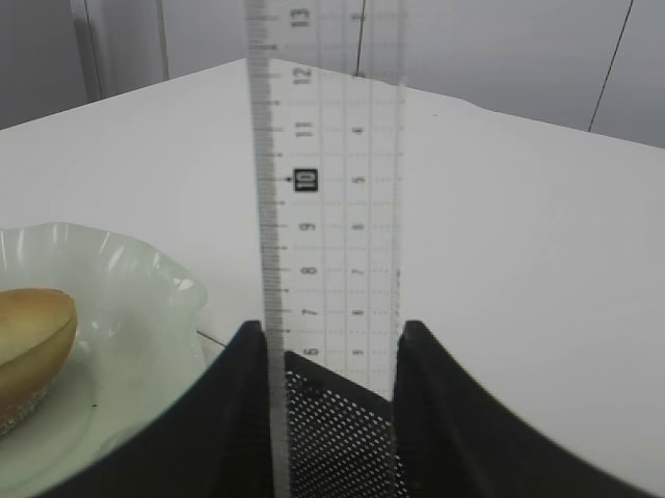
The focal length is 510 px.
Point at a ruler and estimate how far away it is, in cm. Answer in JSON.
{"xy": [324, 62], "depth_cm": 10.4}
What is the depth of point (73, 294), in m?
0.330
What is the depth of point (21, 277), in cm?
32.7
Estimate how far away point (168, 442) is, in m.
0.072
